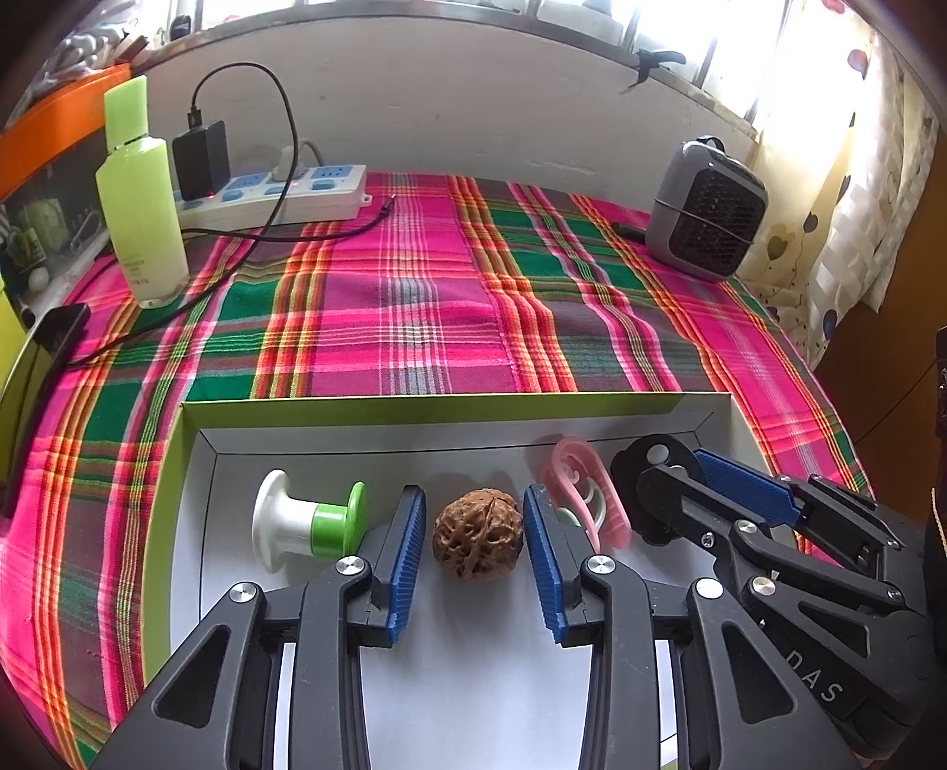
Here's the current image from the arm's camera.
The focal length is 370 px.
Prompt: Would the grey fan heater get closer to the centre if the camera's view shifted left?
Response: no

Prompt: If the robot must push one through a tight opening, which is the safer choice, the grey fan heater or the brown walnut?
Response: the brown walnut

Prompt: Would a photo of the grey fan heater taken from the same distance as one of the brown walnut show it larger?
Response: yes

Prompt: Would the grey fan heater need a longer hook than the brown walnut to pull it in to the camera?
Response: yes

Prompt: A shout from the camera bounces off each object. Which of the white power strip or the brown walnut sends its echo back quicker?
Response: the brown walnut

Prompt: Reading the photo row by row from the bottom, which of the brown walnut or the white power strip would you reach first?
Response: the brown walnut

